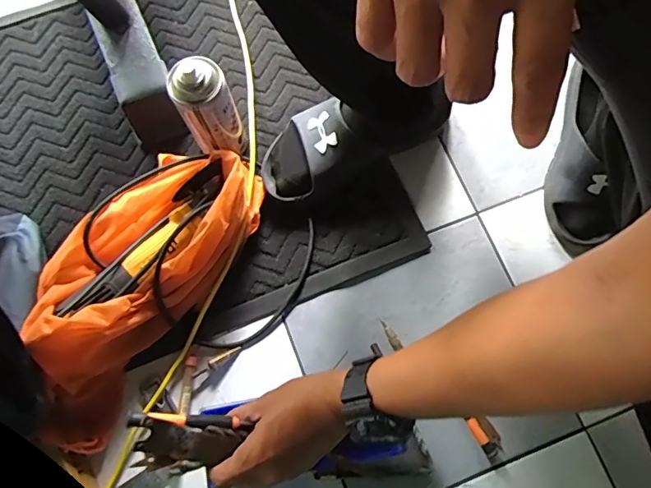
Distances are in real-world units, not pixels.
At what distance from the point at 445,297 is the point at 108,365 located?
423mm

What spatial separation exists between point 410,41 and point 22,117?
70.6cm

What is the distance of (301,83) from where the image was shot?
72.7 centimetres

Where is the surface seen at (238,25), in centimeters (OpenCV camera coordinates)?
(-13.1, -32.9, 73.9)

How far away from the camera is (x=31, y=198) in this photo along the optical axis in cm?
67.8

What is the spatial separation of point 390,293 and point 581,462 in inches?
11.85

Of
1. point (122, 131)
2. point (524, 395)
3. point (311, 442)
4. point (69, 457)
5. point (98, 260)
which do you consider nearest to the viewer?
point (524, 395)

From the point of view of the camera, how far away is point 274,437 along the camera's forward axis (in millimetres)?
411

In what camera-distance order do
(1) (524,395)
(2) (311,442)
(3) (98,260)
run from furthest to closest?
(3) (98,260), (2) (311,442), (1) (524,395)

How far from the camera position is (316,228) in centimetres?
66.8

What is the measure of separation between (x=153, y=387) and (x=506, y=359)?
1.531 feet

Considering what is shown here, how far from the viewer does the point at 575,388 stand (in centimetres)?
26.7

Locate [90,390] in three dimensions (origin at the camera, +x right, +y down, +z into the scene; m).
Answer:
(-0.274, 0.171, 0.570)

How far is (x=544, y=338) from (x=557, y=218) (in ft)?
1.394

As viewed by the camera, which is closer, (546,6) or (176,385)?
(546,6)

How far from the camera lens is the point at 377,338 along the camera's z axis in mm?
629

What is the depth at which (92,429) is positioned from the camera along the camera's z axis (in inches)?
23.24

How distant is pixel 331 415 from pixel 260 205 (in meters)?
0.321

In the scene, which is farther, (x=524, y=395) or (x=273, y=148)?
(x=273, y=148)

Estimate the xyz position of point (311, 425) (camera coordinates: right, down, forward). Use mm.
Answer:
(-11, 154, 415)

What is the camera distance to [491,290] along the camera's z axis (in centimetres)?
64.7

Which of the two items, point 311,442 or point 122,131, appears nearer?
point 311,442

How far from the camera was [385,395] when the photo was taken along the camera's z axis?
14.54 inches
